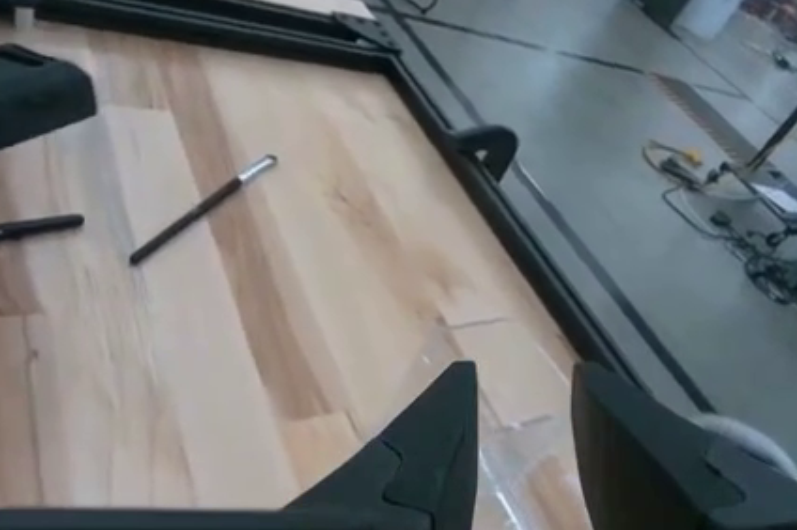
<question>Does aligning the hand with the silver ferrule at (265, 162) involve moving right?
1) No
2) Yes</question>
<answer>1</answer>
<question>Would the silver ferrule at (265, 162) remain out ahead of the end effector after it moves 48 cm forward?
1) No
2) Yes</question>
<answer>1</answer>
